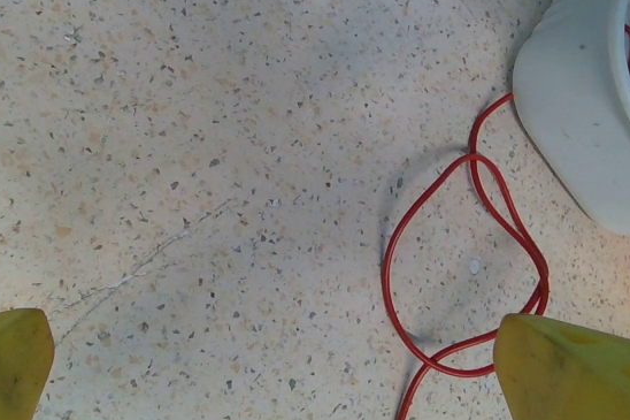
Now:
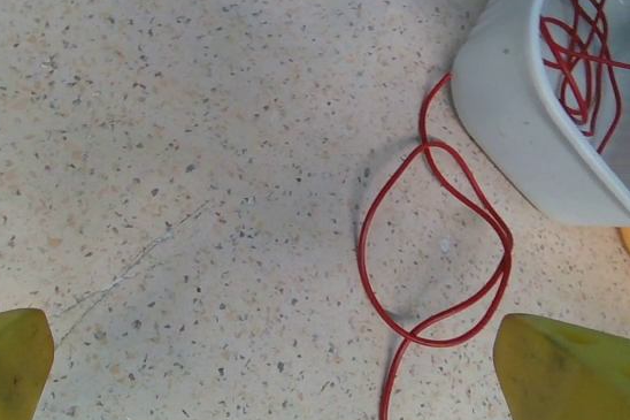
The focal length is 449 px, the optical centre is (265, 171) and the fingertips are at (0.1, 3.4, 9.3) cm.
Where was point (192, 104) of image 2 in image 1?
[222, 93]
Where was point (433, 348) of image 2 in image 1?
[453, 376]
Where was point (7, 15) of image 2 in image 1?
out of view
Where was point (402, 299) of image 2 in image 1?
[425, 321]
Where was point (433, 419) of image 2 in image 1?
out of view
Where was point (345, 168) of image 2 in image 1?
[377, 176]
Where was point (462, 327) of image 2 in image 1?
[485, 356]
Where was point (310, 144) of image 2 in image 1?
[344, 147]
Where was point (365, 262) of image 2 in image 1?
[389, 279]
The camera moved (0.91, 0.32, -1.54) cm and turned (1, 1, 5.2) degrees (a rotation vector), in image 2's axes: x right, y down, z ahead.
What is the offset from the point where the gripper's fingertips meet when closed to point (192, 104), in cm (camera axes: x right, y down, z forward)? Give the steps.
Same point in image 1: (222, 93)
Lens distortion: small
Corrected for the turn = (222, 93) rotated by (-1, -1, -5.2) degrees = (208, 105)
Disparity in x = 208 - 192 = 16 px
Pixels from centre = 208 - 265 = -57 px
Depth = (focal length · move right - pixels from centre · move ahead) / disparity = (449 · 0.91 - (-57) · (-1.54)) / 16 = (408.59 - 87.78) / 16 = 320.81 / 16 = 20.1 cm
Right of the camera = (x - centre x) · depth / focal length = (192 - 265) · 20.1 / 449 = -3.3 cm
Down from the camera = (y - centre y) · depth / focal length = (104 - 171) · 20.1 / 449 = -3.0 cm
From the fingertips = (right, down, depth) - fingertips = (-3.3, -3.0, 20.1) - (0.1, 3.4, 9.3) = (-3.4, -6.4, 10.8) cm
Is that point where the fingertips would close? no
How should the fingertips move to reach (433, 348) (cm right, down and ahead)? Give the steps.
Same point in image 1: (453, 376)
Lens distortion: small
Corrected for the turn = (453, 376) rotated by (-1, -1, -5.2) degrees = (463, 366)
Disparity in x = 463 - 433 = 30 px
Pixels from centre = 463 - 265 = 198 px
Depth = (focal length · move right - pixels from centre · move ahead) / disparity = (449 · 0.91 - 198 · (-1.54)) / 30 = (408.59 - (-304.92)) / 30 = 713.51 / 30 = 23.8 cm
Right of the camera = (x - centre x) · depth / focal length = (433 - 265) · 23.8 / 449 = 8.9 cm
Down from the camera = (y - centre y) · depth / focal length = (348 - 171) · 23.8 / 449 = 9.4 cm
From the fingertips = (right, down, depth) - fingertips = (8.9, 9.4, 23.8) - (0.1, 3.4, 9.3) = (8.8, 6.0, 14.5) cm
Is that point where the fingertips would close? no
